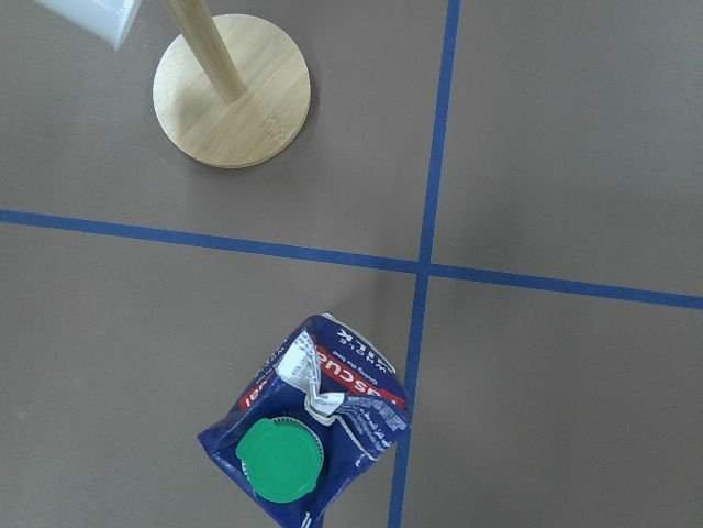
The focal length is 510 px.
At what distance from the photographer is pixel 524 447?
15.68 inches

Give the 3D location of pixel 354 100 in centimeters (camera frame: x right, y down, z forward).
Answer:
(0.2, -13.8, 42.4)

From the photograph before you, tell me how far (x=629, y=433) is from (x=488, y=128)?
267 mm

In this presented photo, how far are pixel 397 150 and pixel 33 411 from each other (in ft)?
1.18

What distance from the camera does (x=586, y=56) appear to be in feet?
1.40

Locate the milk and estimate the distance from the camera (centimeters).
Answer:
[307, 436], 21.1 centimeters

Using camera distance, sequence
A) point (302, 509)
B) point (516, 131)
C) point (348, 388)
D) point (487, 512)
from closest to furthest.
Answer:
point (302, 509) → point (348, 388) → point (487, 512) → point (516, 131)

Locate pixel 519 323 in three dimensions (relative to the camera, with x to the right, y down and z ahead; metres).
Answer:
(0.133, 0.045, 0.407)

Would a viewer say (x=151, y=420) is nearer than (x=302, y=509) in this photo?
No

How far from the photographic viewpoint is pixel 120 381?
15.93 inches

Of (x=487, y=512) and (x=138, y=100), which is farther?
(x=138, y=100)

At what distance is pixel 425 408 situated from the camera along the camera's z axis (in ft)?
1.32

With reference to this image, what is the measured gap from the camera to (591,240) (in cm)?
41.2

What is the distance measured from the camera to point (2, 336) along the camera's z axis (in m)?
0.41

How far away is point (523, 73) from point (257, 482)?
1.238 ft

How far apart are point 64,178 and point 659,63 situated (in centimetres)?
50.4

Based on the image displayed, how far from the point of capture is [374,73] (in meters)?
0.43

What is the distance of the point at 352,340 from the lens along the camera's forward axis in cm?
27.6
